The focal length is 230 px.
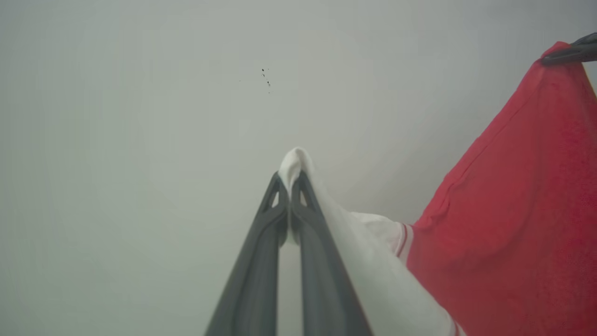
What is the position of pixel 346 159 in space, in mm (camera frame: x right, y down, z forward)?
(106, 0, 504)

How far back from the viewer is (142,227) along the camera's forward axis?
45.0cm

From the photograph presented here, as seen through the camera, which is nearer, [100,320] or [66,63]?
[66,63]

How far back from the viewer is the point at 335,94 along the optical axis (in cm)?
49.1

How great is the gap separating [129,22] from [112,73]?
4.14 inches

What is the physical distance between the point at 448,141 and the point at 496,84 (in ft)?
0.637

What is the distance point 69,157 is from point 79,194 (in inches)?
2.92

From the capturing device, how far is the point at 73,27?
0.404m

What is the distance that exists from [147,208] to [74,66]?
303mm

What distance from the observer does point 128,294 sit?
0.457 m

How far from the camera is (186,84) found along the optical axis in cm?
44.8

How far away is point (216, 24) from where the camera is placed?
17.85 inches

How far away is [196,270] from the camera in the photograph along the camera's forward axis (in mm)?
475

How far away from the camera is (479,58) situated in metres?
0.534

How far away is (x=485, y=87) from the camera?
21.35 inches

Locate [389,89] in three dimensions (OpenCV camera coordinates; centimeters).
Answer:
(20.3, -15.6, 50.7)

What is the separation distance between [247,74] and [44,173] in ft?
1.422

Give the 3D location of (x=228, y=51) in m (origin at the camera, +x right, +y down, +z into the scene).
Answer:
(-0.142, -0.220, 0.460)

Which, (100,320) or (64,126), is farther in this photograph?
(100,320)

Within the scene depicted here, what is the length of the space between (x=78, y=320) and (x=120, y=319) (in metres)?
0.089
